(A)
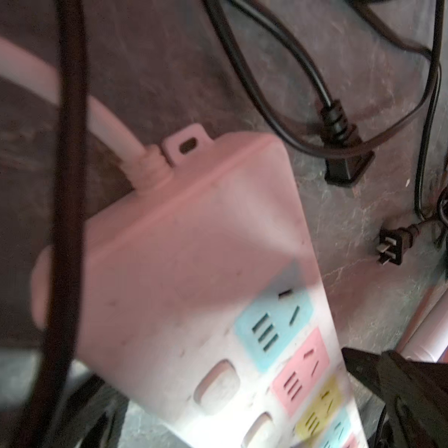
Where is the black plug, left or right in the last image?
right
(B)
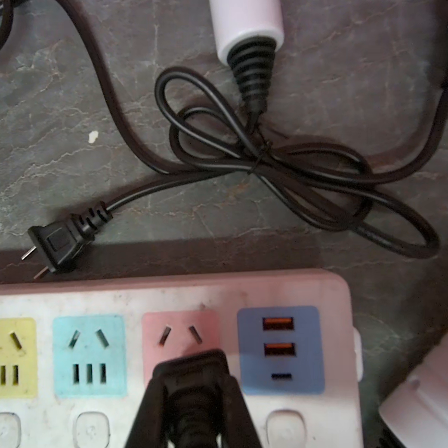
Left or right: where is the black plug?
left
